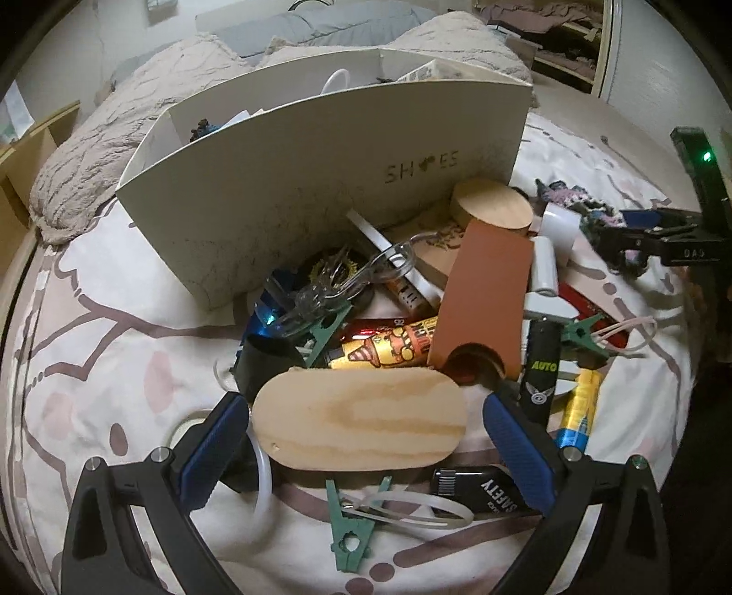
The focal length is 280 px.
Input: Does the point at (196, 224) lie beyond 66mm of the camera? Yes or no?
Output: Yes
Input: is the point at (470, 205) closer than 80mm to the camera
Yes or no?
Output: No
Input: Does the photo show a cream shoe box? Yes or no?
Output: Yes
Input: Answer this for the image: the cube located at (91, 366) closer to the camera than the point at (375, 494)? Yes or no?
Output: Not in this picture
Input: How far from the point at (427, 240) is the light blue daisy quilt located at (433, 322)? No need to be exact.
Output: No light blue daisy quilt visible
